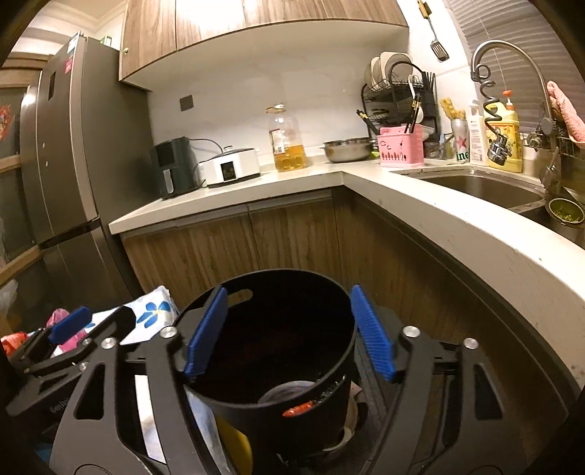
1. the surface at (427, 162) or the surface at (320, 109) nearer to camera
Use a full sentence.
Checking the surface at (427, 162) against the surface at (320, 109), the one with less depth is the surface at (427, 162).
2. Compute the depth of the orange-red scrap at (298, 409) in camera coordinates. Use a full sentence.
Looking through the camera, the orange-red scrap at (298, 409) is about 0.151 m away.
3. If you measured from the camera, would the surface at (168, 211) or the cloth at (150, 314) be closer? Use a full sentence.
Of the surface at (168, 211) and the cloth at (150, 314), the camera is closer to the cloth at (150, 314).
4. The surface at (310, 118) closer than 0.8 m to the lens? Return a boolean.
false
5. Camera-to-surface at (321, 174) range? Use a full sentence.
The z-distance from the camera to the surface at (321, 174) is 0.703 m.
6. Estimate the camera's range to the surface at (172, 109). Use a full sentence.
The surface at (172, 109) has a depth from the camera of 1.089 m.
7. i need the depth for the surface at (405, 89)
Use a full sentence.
The surface at (405, 89) has a depth from the camera of 0.755 m.
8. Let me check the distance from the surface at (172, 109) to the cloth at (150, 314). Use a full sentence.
A straight line from the surface at (172, 109) to the cloth at (150, 314) would be 1.249 m long.
